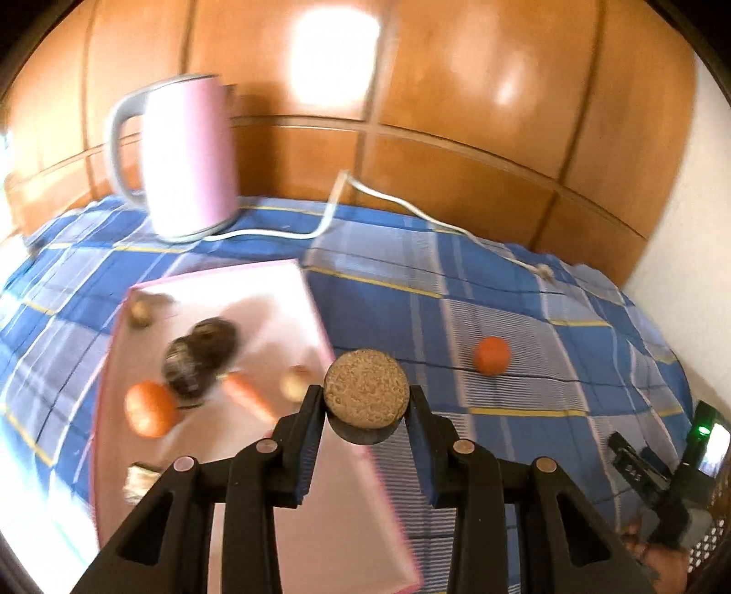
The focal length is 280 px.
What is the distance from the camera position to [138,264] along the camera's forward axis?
294 millimetres

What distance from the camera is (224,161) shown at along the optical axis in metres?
0.315

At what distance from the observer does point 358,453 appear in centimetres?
16.2

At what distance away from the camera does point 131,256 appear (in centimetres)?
30.6

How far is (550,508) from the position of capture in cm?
4.5

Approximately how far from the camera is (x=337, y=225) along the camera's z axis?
1.396ft

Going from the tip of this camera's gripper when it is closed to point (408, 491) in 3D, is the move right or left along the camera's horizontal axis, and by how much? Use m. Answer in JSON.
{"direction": "right", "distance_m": 0.032}

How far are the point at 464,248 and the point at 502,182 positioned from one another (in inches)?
7.08

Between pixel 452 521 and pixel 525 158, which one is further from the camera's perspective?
pixel 525 158

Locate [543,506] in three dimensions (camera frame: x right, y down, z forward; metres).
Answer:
(0.044, 0.046, 0.046)

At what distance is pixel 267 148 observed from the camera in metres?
0.429

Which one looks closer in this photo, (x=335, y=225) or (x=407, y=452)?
(x=407, y=452)

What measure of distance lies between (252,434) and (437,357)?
18.2 centimetres

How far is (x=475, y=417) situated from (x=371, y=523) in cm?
12.9

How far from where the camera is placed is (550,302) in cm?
35.7

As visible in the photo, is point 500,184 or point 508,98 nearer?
point 508,98

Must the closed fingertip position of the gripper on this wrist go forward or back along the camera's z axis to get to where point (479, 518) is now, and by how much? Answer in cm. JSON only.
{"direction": "back", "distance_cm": 8.4}

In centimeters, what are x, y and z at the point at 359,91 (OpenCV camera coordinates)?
(-0.5, -37.8, 35.6)

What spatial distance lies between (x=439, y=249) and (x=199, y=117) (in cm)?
40.0

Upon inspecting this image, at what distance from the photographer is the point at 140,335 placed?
0.213m

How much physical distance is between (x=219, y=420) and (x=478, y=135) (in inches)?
21.36

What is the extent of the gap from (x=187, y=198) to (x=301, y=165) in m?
0.228

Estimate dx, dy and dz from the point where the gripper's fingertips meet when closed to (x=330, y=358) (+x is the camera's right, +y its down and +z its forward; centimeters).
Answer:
(-2.3, -0.5, 7.1)

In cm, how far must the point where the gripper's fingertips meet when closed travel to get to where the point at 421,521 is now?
11.0

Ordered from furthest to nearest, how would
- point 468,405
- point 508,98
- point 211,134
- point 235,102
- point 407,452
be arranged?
point 235,102, point 508,98, point 211,134, point 468,405, point 407,452

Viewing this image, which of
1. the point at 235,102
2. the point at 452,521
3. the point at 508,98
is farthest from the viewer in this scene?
the point at 235,102

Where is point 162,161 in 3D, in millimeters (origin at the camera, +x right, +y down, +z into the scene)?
(-260, -205, 254)
